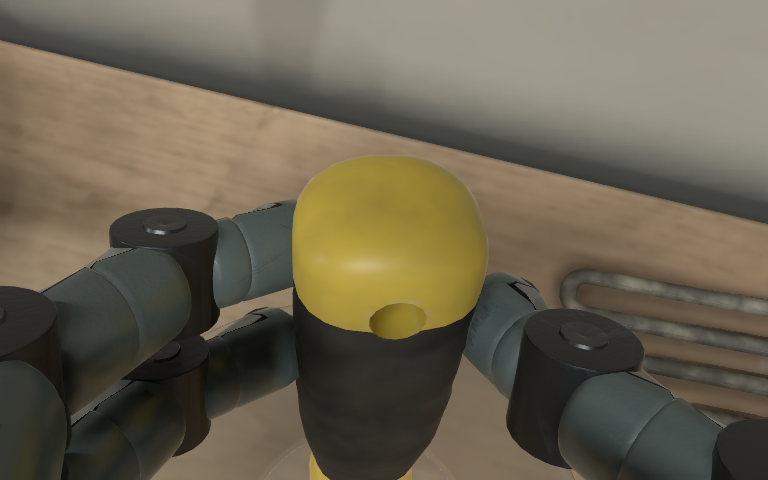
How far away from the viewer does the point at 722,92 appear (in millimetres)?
291

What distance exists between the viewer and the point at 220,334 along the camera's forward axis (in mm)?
124

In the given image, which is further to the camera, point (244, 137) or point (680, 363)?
point (244, 137)

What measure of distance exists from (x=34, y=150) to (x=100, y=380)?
0.320 metres

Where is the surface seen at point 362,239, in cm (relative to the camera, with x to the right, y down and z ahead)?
(-0.3, 0.0, 9.8)

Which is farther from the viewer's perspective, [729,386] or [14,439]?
[729,386]

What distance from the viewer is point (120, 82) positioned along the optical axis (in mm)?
374

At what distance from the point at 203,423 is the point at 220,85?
12.73 inches

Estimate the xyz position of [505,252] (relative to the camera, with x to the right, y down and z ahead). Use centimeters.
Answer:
(6.0, 0.6, 32.9)

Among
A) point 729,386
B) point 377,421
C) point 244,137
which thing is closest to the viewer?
point 377,421

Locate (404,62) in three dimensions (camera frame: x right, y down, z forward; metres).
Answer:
(0.010, -0.089, 0.335)

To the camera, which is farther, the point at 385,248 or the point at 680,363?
the point at 680,363

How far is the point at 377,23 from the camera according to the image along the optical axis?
12.40 inches

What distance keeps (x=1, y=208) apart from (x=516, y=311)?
12.59 inches

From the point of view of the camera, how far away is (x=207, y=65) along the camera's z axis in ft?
1.277

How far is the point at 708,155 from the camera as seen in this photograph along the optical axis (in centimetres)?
33.3

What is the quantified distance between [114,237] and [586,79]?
0.852ft

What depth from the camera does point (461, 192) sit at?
4.30 inches

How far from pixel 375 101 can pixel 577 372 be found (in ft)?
0.968

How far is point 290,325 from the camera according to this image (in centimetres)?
12.6

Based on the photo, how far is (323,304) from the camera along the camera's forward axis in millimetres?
102

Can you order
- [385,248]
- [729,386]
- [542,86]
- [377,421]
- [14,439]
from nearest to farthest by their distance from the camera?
1. [14,439]
2. [385,248]
3. [377,421]
4. [729,386]
5. [542,86]

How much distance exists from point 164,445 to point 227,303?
0.077 feet
